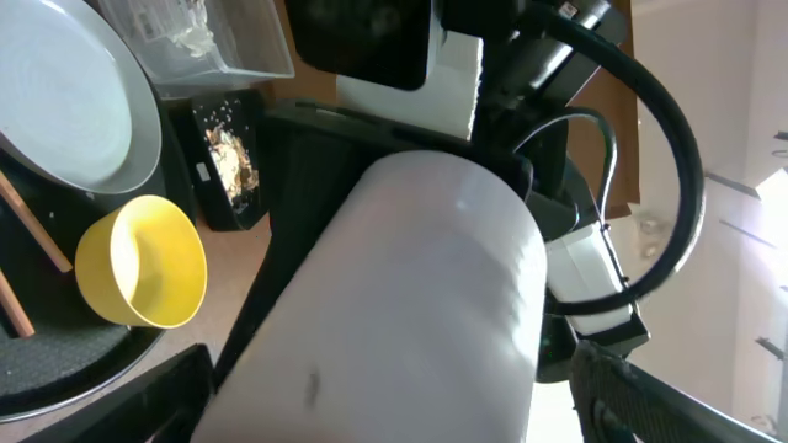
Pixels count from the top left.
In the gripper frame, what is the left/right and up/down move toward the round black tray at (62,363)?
To center the round black tray at (62,363) on the tool axis, the gripper moves 24.5 centimetres left and 15.0 centimetres down.
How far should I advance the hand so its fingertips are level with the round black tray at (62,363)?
14.5 centimetres along the approach axis.
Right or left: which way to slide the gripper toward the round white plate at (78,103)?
For the round white plate at (78,103), it's left.
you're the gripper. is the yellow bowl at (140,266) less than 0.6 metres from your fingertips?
yes
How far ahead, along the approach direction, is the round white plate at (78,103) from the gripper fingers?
The round white plate at (78,103) is 29.6 centimetres ahead.
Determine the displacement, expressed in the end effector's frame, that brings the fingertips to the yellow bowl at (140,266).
The fingertips will meet the yellow bowl at (140,266) after a gripper-frame move of 24.5 centimetres left, 13.5 centimetres down and 25.4 centimetres forward.
